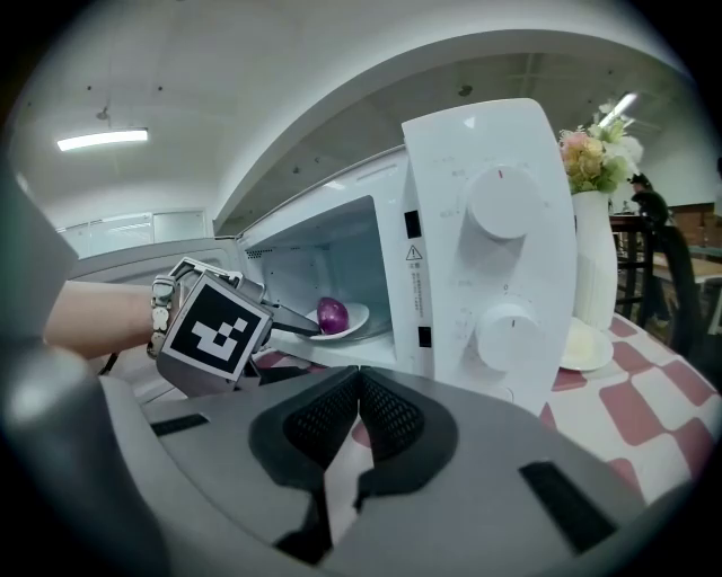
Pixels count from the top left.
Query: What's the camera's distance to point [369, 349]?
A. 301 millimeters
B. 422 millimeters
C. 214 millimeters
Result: C
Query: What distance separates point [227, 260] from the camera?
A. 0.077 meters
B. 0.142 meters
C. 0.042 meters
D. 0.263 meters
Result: D
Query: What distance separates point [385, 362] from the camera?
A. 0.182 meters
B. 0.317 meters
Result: A
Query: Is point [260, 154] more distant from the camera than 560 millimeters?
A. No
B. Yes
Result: B
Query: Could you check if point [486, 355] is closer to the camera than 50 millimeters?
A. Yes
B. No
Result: B
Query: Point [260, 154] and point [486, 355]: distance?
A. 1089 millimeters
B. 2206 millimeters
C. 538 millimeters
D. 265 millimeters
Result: B
